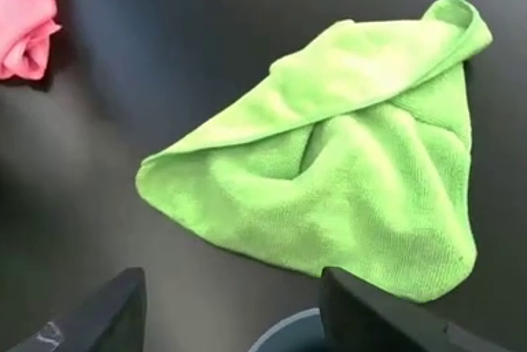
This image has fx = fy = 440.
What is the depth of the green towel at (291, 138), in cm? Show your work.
True size ≈ 20.5 cm
Endpoints: (192, 132), (469, 151)
Apparent size = sqrt((469 - 192)^2 + (151 - 132)^2) = 278 px
Depth = focal length * true size / apparent size = 440 * 20.5 / 278 = 32.4 cm
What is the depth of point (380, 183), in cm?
31.1
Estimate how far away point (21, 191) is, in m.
0.416
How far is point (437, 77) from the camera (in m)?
0.319
